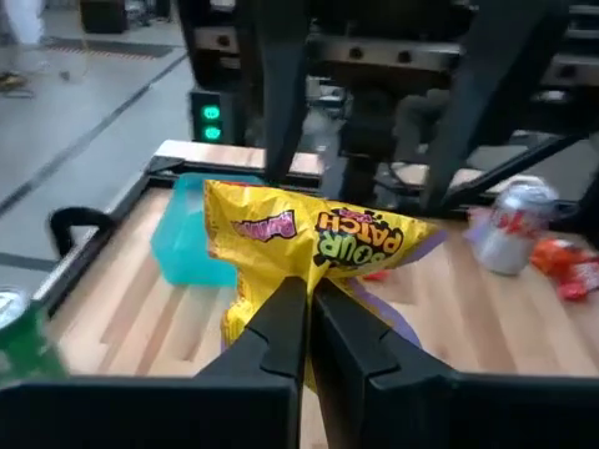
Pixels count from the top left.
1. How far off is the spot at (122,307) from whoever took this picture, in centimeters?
49.0cm
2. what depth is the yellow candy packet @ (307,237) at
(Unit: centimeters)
10.2cm
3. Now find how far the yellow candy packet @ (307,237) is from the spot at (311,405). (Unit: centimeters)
35.6cm
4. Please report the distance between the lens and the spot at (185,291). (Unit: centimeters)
52.0cm
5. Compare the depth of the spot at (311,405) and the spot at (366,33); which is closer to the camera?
The spot at (366,33)
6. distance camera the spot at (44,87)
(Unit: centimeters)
356.6cm
